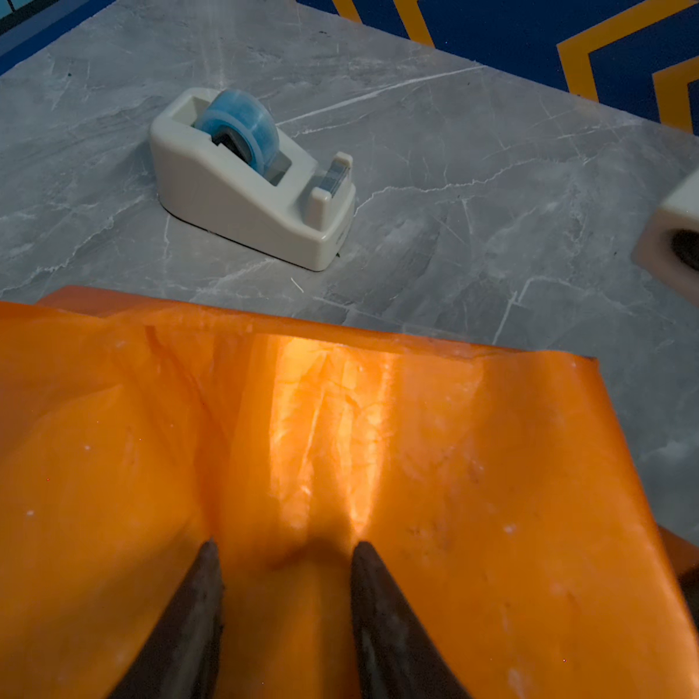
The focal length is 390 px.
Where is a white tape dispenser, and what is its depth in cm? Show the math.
Location: (242, 183)
Endpoints: (149, 131), (354, 212)
Apparent size = √((354 − 149)² + (212 − 131)²) = 220 px
True size ≈ 11.8 cm
Distance from the camera = focal length × true size ÷ apparent size = 390 × 11.8 ÷ 220 = 20.9 cm
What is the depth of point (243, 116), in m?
0.202
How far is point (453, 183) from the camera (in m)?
0.272
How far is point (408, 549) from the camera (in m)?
0.099
